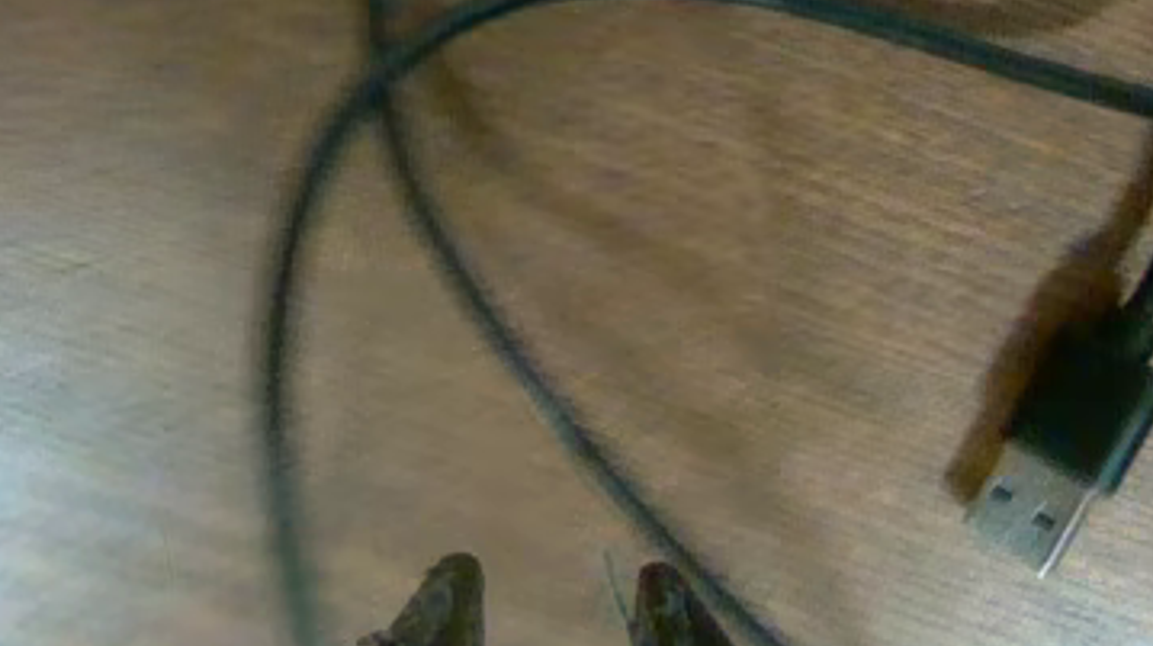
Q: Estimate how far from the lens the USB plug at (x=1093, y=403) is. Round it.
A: 13 centimetres from the camera.
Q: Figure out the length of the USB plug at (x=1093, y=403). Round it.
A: It comes to about 3 centimetres.
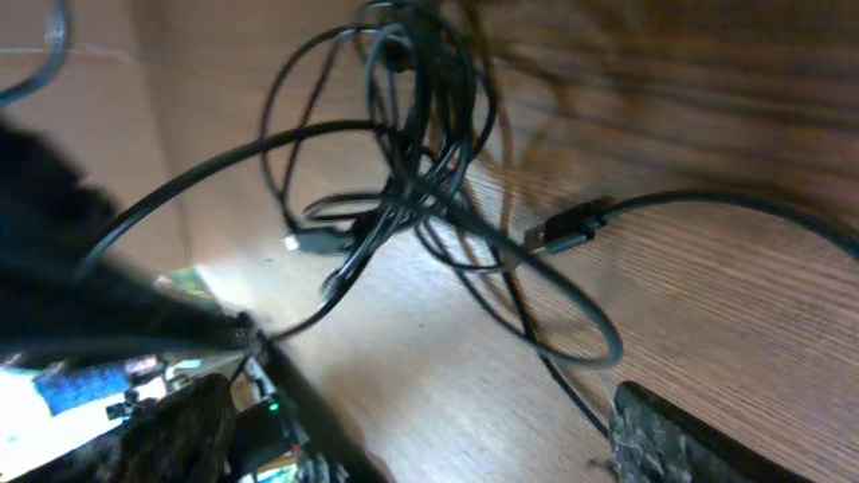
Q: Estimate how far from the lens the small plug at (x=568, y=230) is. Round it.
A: 16 centimetres from the camera.
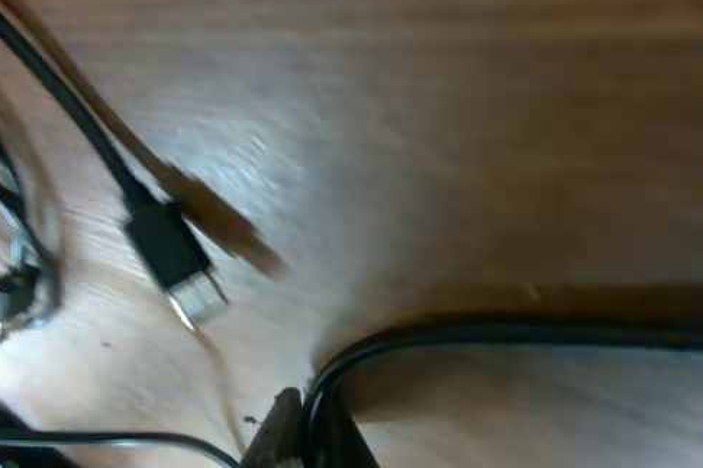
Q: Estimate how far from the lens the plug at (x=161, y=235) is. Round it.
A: 9 centimetres from the camera.
